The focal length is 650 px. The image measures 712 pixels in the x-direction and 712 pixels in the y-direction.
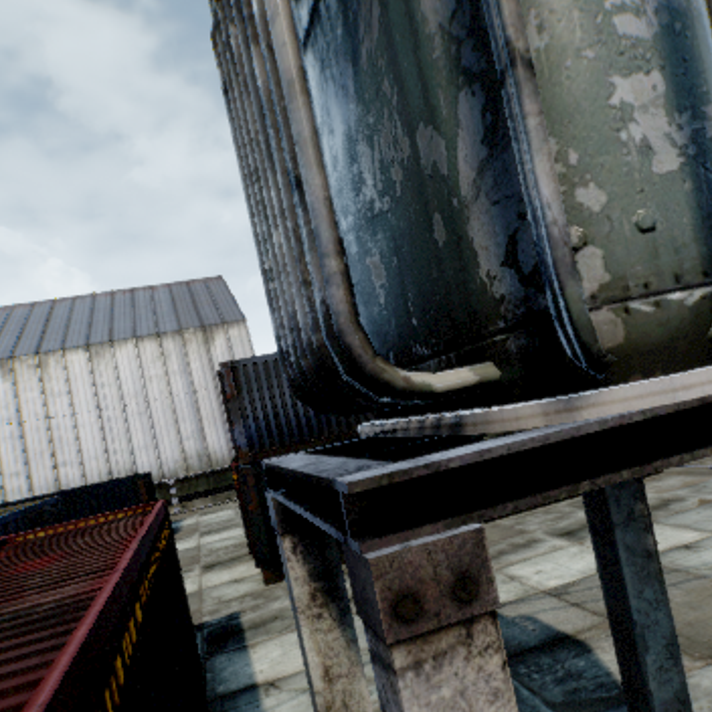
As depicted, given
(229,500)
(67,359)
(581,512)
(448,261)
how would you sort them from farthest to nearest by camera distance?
(67,359) → (229,500) → (581,512) → (448,261)

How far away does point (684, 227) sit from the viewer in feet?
6.86

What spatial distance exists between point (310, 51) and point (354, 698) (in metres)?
3.82

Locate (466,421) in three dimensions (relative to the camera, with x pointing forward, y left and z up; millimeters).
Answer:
(2405, -417, -254)

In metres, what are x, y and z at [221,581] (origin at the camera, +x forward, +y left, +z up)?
(17.61, 3.68, -6.25)

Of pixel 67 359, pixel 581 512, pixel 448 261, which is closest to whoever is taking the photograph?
pixel 448 261

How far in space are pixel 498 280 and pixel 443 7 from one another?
0.99 meters

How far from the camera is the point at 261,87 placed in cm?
276

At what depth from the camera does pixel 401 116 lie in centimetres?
285

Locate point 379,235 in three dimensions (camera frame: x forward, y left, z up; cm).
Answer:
(340, -13, 61)

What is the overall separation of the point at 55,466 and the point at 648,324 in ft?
138

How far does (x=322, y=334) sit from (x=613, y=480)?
1173 millimetres

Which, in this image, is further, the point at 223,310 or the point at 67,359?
the point at 223,310

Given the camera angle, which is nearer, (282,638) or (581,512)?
(282,638)

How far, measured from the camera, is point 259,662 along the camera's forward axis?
10.7 metres

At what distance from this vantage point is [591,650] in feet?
27.3

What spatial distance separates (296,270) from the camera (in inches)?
114

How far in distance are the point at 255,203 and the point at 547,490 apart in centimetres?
233

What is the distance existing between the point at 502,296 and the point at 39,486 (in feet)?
137

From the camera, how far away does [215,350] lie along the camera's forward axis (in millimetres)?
43499

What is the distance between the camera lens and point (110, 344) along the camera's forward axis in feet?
139

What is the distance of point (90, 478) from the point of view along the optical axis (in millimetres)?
39277

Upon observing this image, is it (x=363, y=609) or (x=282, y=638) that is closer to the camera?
(x=363, y=609)
